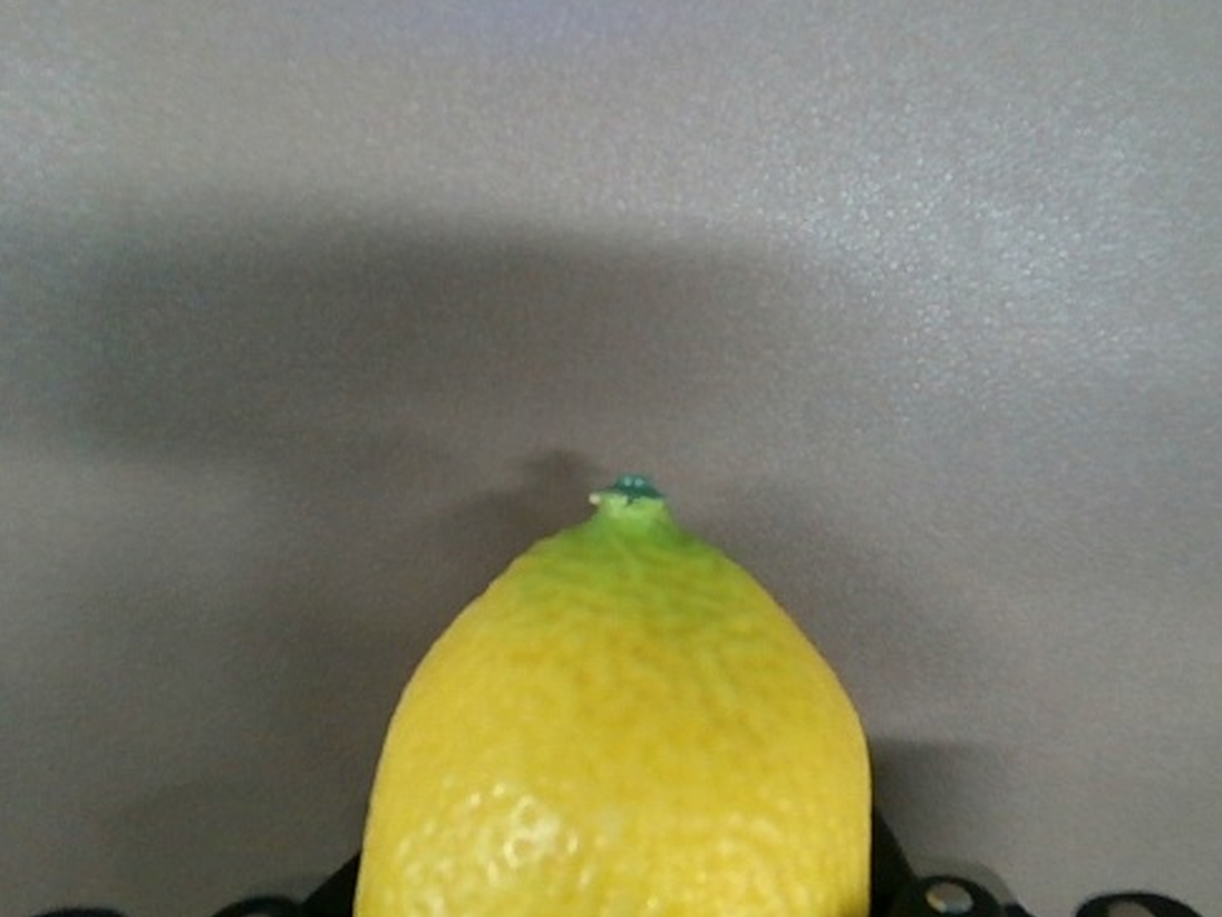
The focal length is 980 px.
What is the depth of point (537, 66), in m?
0.13
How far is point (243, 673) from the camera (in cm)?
14.4
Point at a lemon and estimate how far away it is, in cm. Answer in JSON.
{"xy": [618, 825], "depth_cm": 8.9}
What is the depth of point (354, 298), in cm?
13.6
